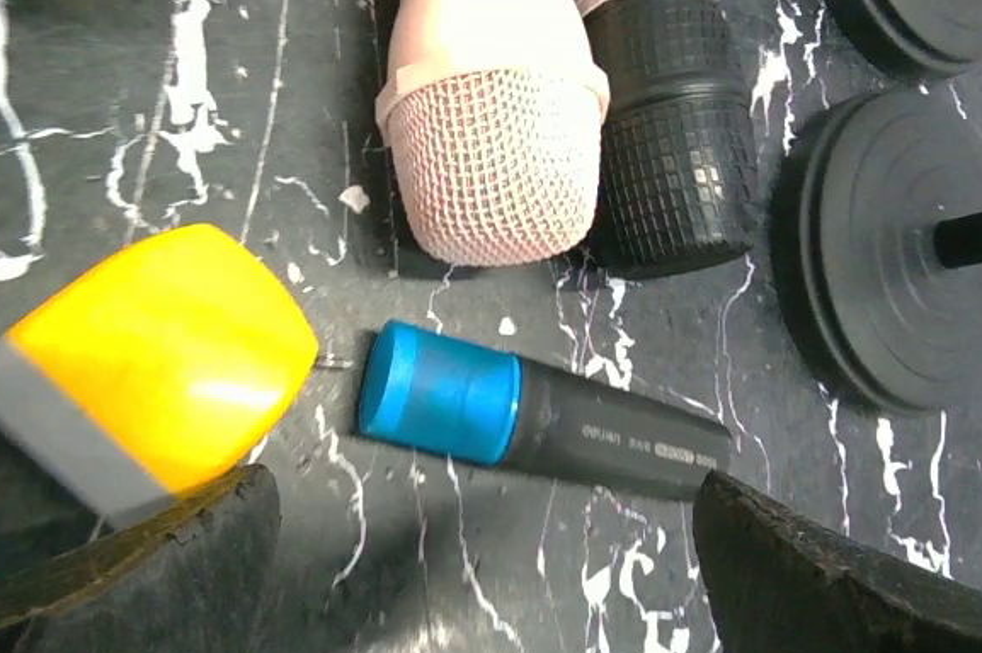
Straight-line range from the fingertips to the round-based mic holder at (902, 233): 7 inches.
The cream microphone at (491, 106) lies ahead of the gripper tips, along the gripper axis, by 2 inches.
Counting only the direction the gripper points, the blue-capped marker at (462, 400) is ahead of the jaw tips by 1 inch.
